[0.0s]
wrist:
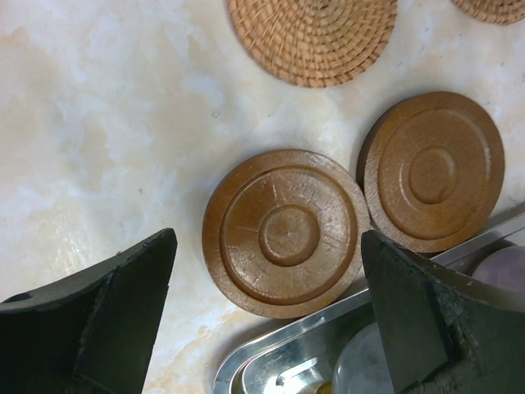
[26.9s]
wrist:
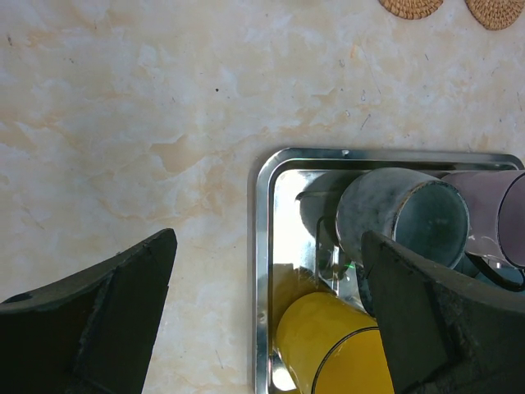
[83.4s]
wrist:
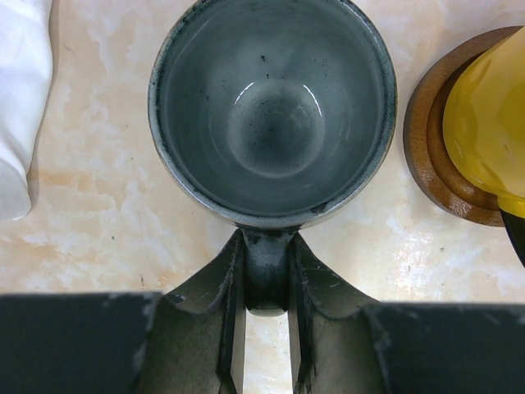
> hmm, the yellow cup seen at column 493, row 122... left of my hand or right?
right
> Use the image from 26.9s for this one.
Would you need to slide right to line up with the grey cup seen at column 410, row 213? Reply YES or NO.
YES.
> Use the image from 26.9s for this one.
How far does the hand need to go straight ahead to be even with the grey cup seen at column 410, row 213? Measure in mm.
97
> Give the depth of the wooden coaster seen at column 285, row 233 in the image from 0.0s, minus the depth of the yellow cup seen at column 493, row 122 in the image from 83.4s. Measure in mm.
76
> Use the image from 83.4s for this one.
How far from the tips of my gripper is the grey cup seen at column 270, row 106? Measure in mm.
59
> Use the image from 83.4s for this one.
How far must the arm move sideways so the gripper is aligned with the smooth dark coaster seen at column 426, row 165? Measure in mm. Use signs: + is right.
89
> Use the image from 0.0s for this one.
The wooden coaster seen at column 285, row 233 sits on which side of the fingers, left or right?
right
